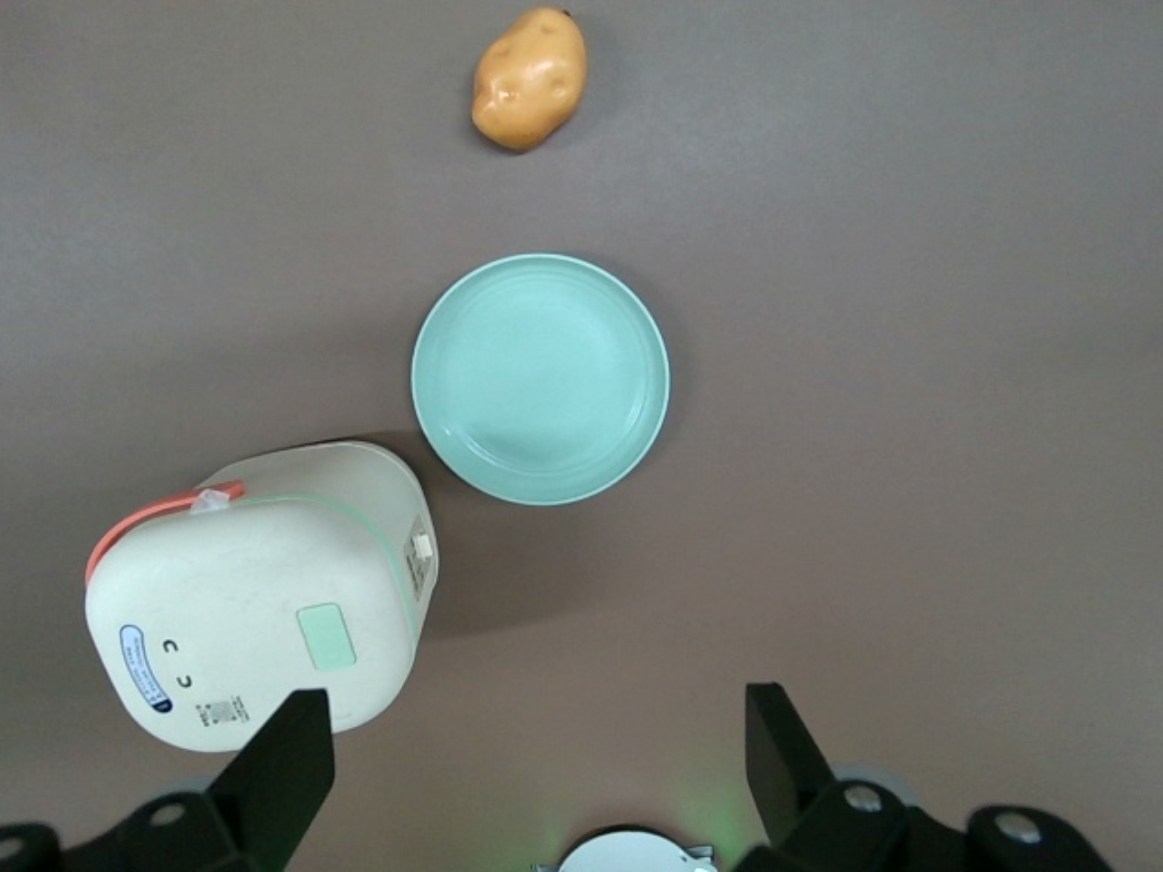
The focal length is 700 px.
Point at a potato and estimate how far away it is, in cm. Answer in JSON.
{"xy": [531, 75], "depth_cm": 45.4}
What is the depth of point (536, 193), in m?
0.526
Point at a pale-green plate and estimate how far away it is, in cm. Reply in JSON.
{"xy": [538, 378], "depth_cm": 56.3}
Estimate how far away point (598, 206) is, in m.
0.530
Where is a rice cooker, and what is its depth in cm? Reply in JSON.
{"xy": [255, 602], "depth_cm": 41.4}
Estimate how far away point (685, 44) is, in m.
0.500
